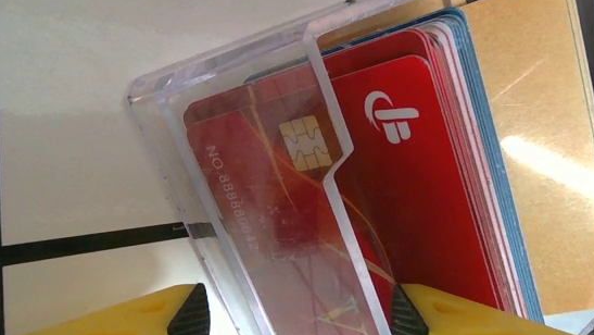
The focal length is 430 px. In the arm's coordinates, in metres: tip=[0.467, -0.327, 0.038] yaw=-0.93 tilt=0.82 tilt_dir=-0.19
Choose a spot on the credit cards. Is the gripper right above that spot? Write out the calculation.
Credit cards: at (424, 178)
Where the gripper would land: (297, 304)
Error right in the image ≈ 0.007 m
Error up in the image ≈ 0.027 m
Image right, in the arm's axes = (cos(yaw), sin(yaw)) = (cos(-0.93), sin(-0.93)) = (0.598, -0.802)
Image up, in the arm's axes = (-sin(yaw), cos(yaw)) = (0.802, 0.598)
Move = error right · image right + error up · image up = 0.007 · (0.598, -0.802) + 0.027 · (0.802, 0.598) = (0.026, 0.011) m
Target = tip + move = (0.467, -0.327) + (0.026, 0.011) = (0.493, -0.316) m
Length of the move = √(0.026² + 0.011²) = 0.028 m
Lined up (within 0.02 m)? 0.028 ≥ 0.02, so no
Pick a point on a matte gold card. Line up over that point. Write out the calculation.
Matte gold card: at (543, 124)
Where the gripper would land: (297, 304)
Error right in the image ≈ 0.042 m
Error up in the image ≈ 0.040 m
Image right, in the arm's axes = (cos(yaw), sin(yaw)) = (cos(-0.93), sin(-0.93)) = (0.598, -0.802)
Image up, in the arm's axes = (-sin(yaw), cos(yaw)) = (0.802, 0.598)
Move = error right · image right + error up · image up = 0.042 · (0.598, -0.802) + 0.040 · (0.802, 0.598) = (0.057, -0.010) m
Target = tip + move = (0.467, -0.327) + (0.057, -0.010) = (0.524, -0.337) m
Length of the move = √(0.057² + (-0.010)²) = 0.058 m
Lined up before the move (within 0.02 m)? 0.058 ≥ 0.02, so no
